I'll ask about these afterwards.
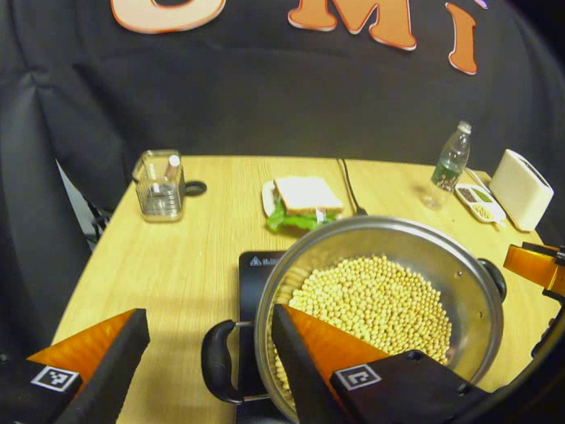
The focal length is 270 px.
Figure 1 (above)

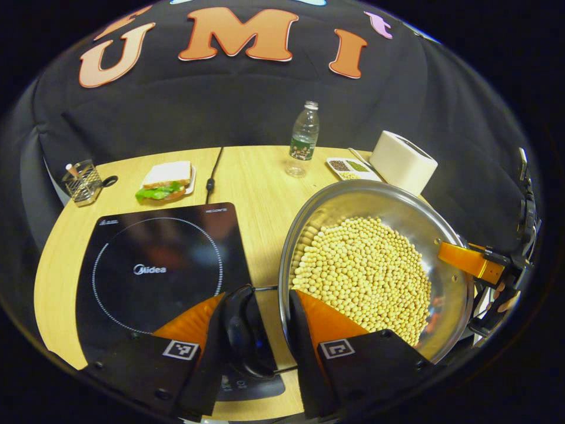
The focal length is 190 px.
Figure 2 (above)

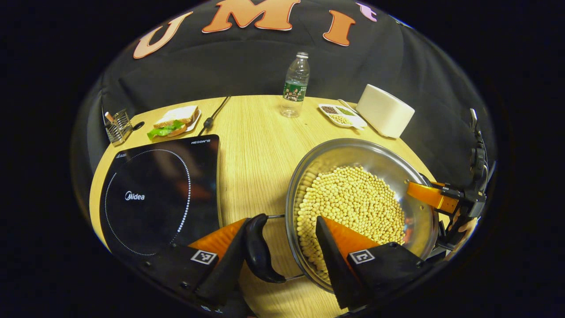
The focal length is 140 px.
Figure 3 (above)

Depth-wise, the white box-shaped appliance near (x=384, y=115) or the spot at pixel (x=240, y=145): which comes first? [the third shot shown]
spot at pixel (x=240, y=145)

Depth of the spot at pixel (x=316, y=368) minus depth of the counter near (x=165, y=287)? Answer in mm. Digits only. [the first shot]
-238

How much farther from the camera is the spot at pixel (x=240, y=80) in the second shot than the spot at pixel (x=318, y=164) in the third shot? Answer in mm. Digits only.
226

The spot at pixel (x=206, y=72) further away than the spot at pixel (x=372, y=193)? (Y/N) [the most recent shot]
Y

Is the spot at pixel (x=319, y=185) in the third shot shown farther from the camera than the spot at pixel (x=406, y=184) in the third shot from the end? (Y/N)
N

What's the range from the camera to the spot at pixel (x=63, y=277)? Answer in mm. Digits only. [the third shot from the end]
479

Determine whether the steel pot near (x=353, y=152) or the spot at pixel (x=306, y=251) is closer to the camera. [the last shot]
spot at pixel (x=306, y=251)

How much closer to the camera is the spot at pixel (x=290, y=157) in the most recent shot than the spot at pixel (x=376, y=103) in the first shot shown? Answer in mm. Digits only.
388

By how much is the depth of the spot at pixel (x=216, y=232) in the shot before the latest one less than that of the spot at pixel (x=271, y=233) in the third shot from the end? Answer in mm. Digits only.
193

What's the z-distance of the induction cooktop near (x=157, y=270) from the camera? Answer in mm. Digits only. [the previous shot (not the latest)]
198

